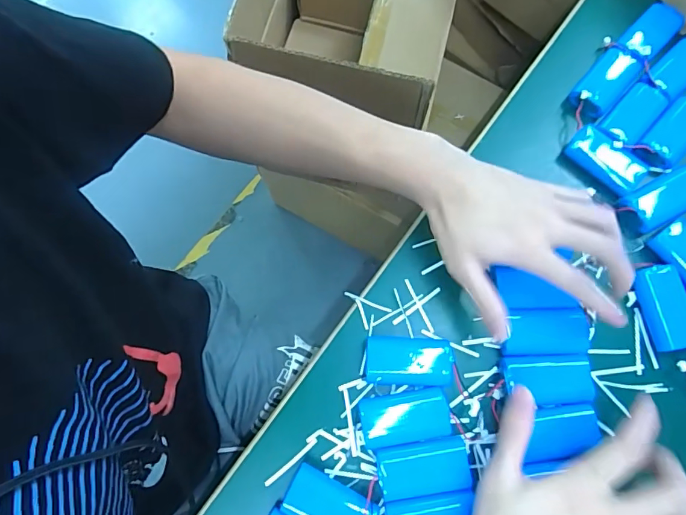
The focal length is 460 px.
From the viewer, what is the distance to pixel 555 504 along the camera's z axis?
0.28 m

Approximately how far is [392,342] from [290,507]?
0.14 meters

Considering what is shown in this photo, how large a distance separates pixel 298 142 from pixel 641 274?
0.999 ft

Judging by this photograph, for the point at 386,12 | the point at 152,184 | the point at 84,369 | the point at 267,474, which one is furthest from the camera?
the point at 152,184

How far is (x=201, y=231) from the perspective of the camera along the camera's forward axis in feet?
3.75

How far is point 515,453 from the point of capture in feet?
0.99

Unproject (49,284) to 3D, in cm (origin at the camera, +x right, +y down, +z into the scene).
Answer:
(-17.7, 1.7, 27.7)

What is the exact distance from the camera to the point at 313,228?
1.12 m

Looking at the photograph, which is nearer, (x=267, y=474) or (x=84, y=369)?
(x=84, y=369)

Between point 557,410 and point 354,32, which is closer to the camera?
point 557,410

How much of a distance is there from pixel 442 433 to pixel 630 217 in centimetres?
24.9

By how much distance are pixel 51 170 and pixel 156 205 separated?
0.86 metres

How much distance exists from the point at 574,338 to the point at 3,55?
0.42 metres

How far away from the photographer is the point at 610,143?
409 millimetres

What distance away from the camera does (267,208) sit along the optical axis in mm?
1166

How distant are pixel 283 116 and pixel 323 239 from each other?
2.478ft

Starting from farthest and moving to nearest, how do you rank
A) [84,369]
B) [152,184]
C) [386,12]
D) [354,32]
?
[152,184] → [354,32] → [386,12] → [84,369]

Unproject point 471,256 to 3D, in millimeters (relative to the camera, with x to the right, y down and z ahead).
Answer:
(98, -1, 351)

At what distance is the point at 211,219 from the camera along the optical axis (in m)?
1.15

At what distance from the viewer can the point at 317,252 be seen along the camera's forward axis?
1.10 m

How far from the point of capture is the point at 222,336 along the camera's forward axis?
0.54 metres

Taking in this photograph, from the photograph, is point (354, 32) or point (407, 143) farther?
point (354, 32)

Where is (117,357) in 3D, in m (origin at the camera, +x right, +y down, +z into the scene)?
(-0.170, 0.076, 0.347)
